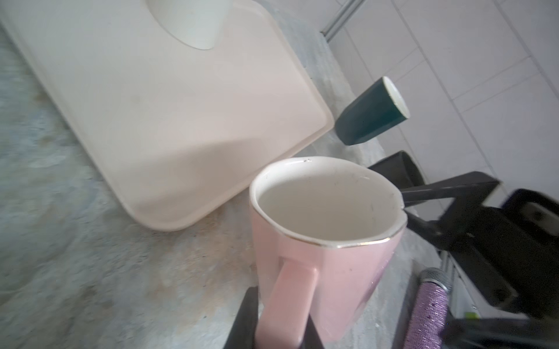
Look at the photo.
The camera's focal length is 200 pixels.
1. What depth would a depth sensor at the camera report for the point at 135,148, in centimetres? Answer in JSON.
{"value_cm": 15.9}
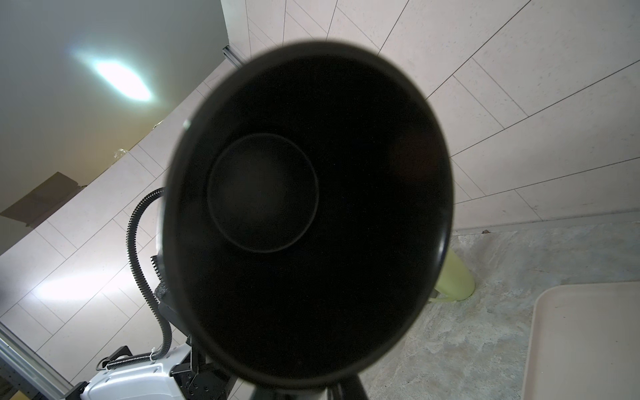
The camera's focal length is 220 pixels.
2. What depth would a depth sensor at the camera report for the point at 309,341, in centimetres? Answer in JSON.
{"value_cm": 7.6}
